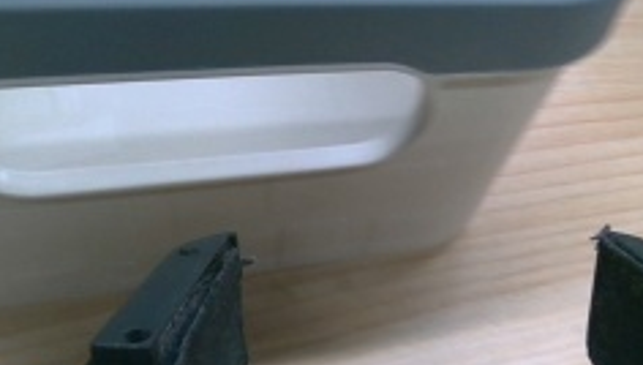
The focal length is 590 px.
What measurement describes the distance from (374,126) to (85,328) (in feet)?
0.39

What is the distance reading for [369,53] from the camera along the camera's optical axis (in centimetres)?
10.3

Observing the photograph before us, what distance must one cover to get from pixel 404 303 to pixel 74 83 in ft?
0.34

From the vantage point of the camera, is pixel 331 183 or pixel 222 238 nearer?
pixel 222 238

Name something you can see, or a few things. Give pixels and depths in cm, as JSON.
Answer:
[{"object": "empty pale bin", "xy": [189, 129], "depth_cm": 20.3}]

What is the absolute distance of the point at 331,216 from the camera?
0.15 m

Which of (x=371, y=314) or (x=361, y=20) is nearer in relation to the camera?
(x=361, y=20)

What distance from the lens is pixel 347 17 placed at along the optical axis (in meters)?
0.10

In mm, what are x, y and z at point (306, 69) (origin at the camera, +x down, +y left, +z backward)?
(-19, 2, -104)

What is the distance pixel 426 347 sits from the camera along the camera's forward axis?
15.7 centimetres

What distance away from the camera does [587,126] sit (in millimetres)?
230

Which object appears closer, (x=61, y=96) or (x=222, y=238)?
(x=222, y=238)

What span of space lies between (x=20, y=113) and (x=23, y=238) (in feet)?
0.28

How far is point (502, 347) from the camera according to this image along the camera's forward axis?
0.523 ft

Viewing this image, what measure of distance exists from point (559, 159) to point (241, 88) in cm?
11.9

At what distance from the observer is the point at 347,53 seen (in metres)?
0.10

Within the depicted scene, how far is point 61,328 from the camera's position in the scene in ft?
0.49

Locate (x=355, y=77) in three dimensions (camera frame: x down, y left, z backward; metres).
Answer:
(-0.040, -0.014, -0.233)
